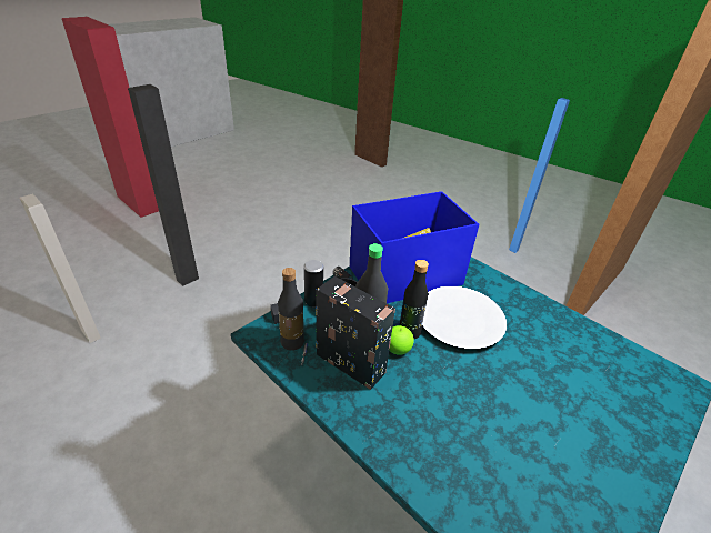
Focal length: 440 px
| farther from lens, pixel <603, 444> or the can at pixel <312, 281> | can at pixel <312, 281> |
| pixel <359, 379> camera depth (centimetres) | 104.0 |
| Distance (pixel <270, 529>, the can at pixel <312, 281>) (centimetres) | 89.8 |
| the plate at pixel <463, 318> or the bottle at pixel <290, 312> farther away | plate |
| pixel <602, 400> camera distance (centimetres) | 104.4 |
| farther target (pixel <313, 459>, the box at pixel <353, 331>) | pixel <313, 459> |
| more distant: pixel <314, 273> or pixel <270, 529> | pixel <270, 529> |
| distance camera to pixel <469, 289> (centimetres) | 130.5 |
